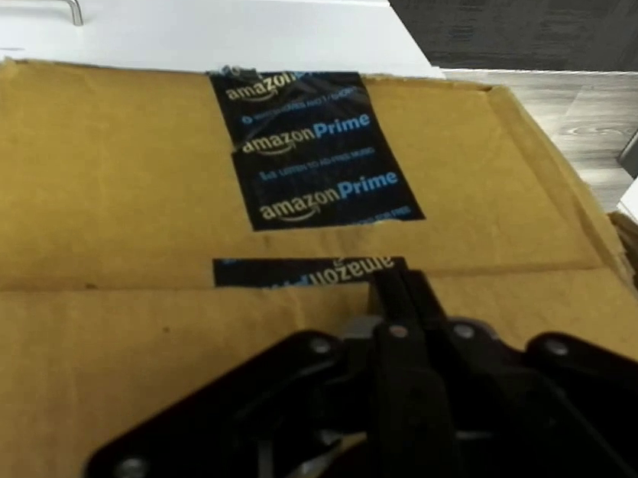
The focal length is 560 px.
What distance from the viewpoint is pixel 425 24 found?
4.326 feet

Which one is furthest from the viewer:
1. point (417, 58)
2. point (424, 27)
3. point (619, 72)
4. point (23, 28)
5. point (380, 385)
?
point (619, 72)

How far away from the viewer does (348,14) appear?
61.8cm

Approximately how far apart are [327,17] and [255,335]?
0.52 m

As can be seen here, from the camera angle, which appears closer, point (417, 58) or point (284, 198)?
point (284, 198)

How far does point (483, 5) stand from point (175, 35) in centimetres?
100.5

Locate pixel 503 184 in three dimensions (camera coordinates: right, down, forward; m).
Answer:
(0.073, -0.022, 0.227)

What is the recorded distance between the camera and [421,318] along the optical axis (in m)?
0.14

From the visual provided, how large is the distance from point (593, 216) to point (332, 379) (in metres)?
0.15

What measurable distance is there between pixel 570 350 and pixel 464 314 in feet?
0.20

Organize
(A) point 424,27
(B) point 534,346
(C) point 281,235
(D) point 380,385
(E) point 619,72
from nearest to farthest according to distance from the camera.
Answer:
(D) point 380,385, (B) point 534,346, (C) point 281,235, (A) point 424,27, (E) point 619,72

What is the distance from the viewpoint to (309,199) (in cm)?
20.0

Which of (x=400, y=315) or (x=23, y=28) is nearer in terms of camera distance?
(x=400, y=315)

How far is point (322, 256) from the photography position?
7.25 inches

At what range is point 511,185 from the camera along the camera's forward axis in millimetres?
228

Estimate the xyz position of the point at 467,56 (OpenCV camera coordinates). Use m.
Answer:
(0.365, -0.451, 1.417)

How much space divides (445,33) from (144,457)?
1405 mm

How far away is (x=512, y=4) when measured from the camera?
52.70 inches

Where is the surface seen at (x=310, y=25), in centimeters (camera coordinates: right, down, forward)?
(-0.9, -22.1, 58.5)

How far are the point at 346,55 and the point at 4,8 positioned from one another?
31.7 centimetres

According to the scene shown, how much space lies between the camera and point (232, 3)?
0.59m

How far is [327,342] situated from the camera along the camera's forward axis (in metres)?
0.12

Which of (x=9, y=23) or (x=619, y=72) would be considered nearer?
(x=9, y=23)
